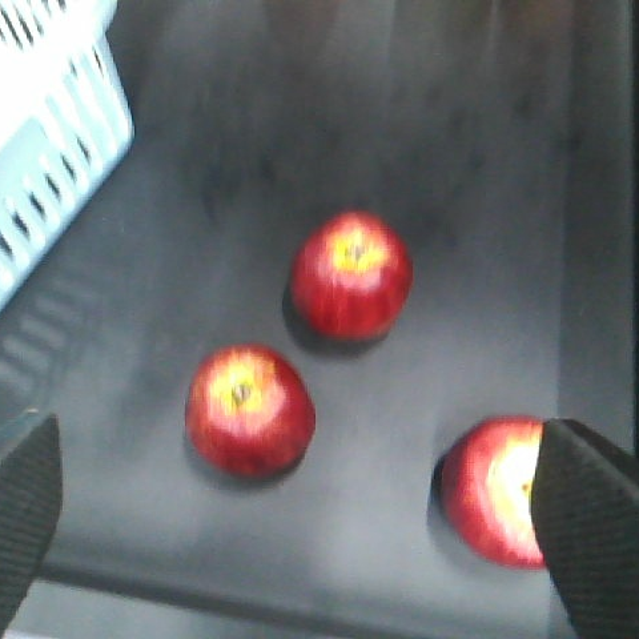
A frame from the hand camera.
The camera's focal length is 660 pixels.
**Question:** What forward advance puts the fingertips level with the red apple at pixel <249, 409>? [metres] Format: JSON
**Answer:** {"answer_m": 0.194}

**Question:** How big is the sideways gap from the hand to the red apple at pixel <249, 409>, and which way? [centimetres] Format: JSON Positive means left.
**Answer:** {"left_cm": 2.7}

